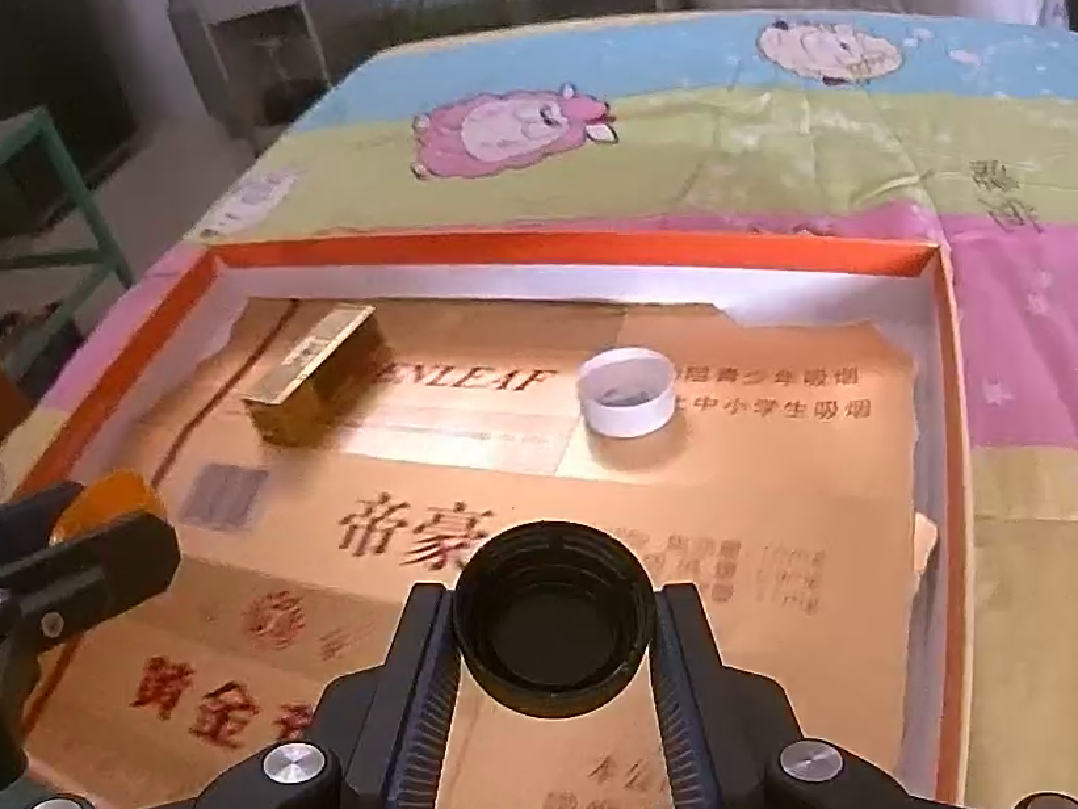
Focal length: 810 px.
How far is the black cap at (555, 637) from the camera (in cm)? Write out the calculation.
Real span ≈ 3.1 cm
Opposite edges: (555, 522), (555, 719)
Apparent span = 719 − 522 = 197 px
Distance = focal length × real span / apparent span = 810 × 3.1 / 197 = 12.7 cm
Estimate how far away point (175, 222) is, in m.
1.961
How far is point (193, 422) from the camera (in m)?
0.293
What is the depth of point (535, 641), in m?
0.120
